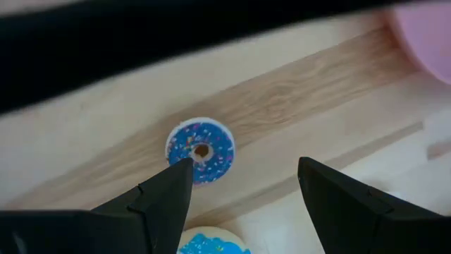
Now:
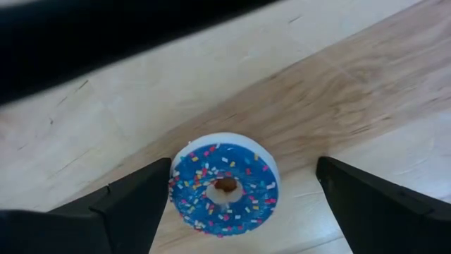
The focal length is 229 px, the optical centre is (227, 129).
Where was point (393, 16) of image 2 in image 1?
[295, 62]
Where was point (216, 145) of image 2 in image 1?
[200, 123]
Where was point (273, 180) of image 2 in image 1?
[231, 146]
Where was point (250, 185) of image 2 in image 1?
[218, 147]
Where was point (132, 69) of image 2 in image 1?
[149, 74]
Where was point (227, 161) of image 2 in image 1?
[206, 132]
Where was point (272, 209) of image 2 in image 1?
[230, 164]
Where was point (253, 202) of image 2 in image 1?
[219, 158]
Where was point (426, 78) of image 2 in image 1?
[311, 95]
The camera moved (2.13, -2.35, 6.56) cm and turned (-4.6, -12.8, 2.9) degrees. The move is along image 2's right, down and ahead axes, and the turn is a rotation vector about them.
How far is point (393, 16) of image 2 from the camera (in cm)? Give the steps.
Match in image 1: (295, 62)
Lens distortion: small
Corrected for the turn = (295, 62) rotated by (4.6, 12.8, -2.9) degrees = (354, 28)
Disparity in x = 354 − 393 = -39 px
Pixels from centre = 354 − 227 = 127 px
Depth = (focal length × move right − pixels from centre × move ahead) / disparity = (229 × 2.13 − 127 × 6.56) / (-39) = (487.77 − 833.12) / (-39) = -345.35 / (-39) = 8.9 cm
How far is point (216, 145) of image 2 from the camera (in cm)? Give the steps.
Match in image 1: (200, 123)
Lens distortion: small
Corrected for the turn = (200, 123) rotated by (4.6, 12.8, -2.9) degrees = (251, 105)
Disparity in y = 105 − 145 = -40 px
Pixels from centre = 105 − 129 = -24 px
Depth = (focal length × move down − pixels from centre × move ahead) / disparity = (229 × (-2.35) − (-24) × 6.56) / (-40) = (-538.15 − (-157.44)) / (-40) = -380.71 / (-40) = 9.5 cm
